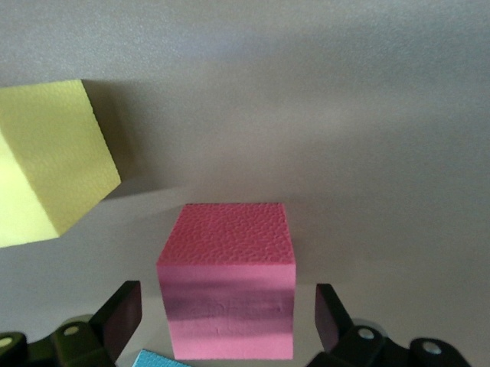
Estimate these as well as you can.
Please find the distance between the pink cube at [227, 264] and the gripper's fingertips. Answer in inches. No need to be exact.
2 in.

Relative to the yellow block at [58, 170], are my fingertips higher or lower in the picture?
Lower.

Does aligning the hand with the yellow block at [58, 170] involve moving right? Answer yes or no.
No.

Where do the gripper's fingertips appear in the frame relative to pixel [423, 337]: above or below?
Above.

